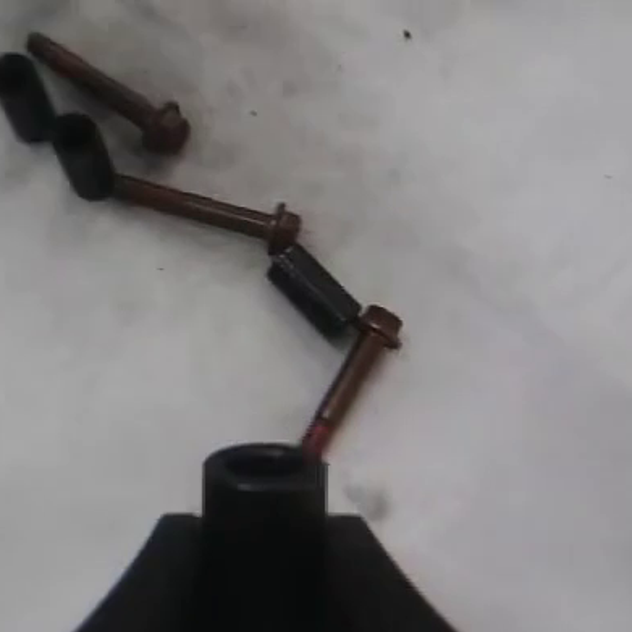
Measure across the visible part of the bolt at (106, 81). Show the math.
Actual span ≈ 6.1 cm
Opposite edges: (64, 47), (183, 144)
Span in pixels = sqrt((183 - 64)^2 + (144 - 47)^2) = 154 px
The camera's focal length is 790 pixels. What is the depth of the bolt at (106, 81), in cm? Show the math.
Distance from the camera = focal length * actual span / span in pixels = 790 * 6.1 / 154 = 31.3 cm
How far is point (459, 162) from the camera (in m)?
0.317
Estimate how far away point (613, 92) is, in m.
0.327
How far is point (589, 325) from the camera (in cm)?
30.4
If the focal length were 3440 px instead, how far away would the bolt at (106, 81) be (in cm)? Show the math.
Distance from the camera = focal length * actual span / span in pixels = 3440 * 6.1 / 154 = 136.3 cm
